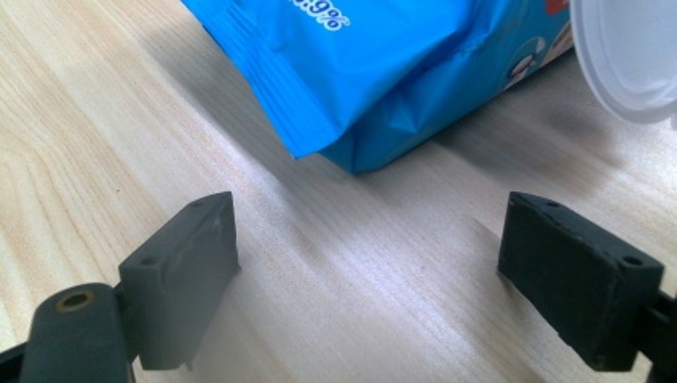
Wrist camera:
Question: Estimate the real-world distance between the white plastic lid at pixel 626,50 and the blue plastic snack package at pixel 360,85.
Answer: Around 7.0 centimeters.

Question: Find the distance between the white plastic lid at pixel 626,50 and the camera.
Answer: Around 8.8 centimeters.

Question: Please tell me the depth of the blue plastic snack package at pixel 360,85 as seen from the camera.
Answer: Around 8.1 centimeters.

